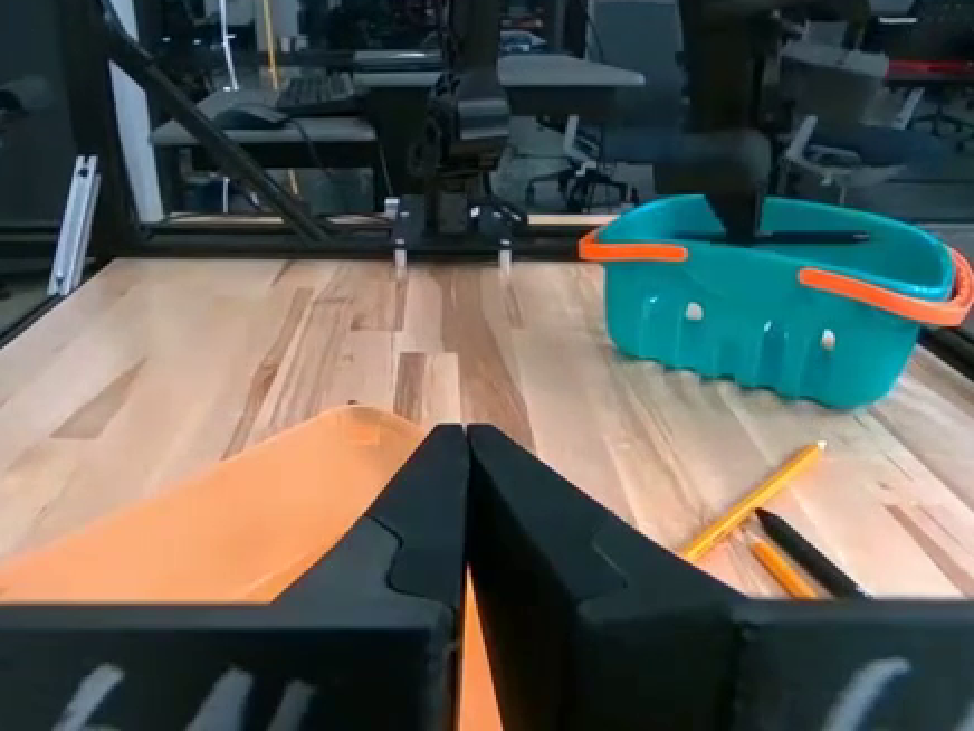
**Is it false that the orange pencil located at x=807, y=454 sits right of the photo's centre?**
no

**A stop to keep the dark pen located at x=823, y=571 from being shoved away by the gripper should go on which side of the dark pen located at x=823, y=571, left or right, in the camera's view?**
right

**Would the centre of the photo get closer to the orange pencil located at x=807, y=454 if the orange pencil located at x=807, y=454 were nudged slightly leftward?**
yes

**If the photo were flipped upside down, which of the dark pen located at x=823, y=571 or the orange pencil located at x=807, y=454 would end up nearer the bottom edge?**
the orange pencil

